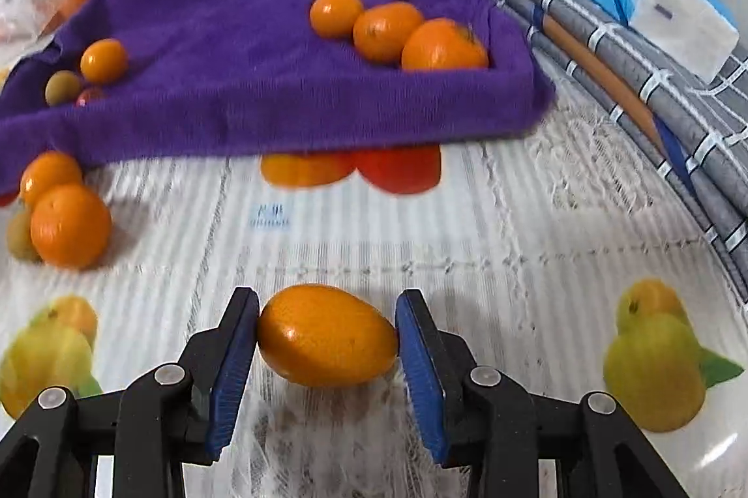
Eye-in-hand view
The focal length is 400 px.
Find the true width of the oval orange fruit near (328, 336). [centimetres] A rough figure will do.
The oval orange fruit near (328, 336): about 4 centimetres.
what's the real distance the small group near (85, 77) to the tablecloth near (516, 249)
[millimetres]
About 276 millimetres.
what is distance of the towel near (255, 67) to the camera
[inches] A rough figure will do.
I'd estimate 9 inches.
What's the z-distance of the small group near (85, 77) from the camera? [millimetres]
About 232 millimetres from the camera.
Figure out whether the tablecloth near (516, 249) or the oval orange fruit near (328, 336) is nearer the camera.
It looks like the oval orange fruit is nearer.
